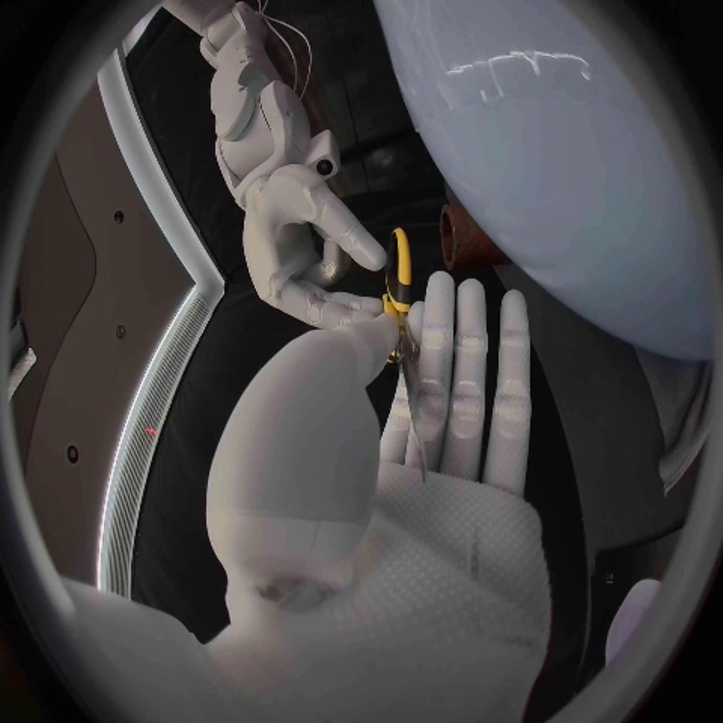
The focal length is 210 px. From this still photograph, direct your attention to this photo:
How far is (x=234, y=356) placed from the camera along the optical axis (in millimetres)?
961

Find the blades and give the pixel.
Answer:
(410, 411)

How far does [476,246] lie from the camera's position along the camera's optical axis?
24.4 centimetres

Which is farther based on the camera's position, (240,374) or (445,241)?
(240,374)

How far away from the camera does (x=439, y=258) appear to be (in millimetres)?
869

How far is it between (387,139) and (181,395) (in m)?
1.67

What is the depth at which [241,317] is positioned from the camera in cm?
111.6

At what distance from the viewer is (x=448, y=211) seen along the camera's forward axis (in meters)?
0.25

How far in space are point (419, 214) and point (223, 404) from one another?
4.340 feet

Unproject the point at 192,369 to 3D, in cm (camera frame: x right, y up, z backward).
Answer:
(-108.8, -3.8, -102.4)

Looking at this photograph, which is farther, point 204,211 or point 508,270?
point 204,211

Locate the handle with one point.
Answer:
(398,280)

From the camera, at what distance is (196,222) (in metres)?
1.02

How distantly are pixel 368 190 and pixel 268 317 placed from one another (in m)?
0.84

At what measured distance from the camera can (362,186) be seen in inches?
41.55

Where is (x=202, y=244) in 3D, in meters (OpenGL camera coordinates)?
(-1.163, 0.679, -1.109)

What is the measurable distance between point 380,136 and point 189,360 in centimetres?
157.7

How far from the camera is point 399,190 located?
41.91 inches

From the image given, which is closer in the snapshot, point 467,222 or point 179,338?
point 467,222
